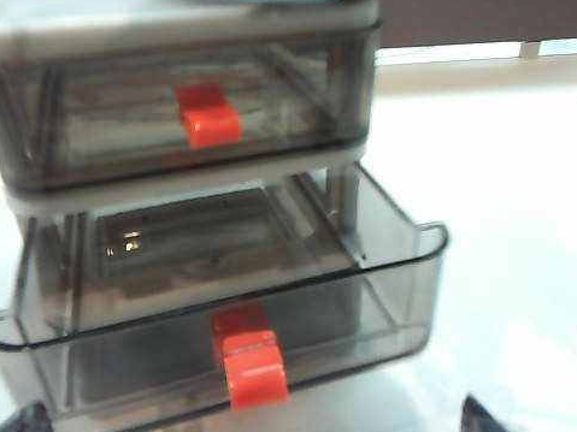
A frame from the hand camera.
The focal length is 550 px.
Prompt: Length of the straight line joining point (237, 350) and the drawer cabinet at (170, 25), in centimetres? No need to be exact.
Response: approx. 10 cm

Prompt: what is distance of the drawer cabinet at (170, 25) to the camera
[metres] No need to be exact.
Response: approx. 0.16 m

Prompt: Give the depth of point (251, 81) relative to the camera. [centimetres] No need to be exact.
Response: approx. 18 cm

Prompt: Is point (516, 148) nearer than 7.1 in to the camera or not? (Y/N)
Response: N

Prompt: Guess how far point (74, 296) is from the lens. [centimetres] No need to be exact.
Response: approx. 21 cm

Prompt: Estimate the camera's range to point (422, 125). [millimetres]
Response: approx. 502 mm

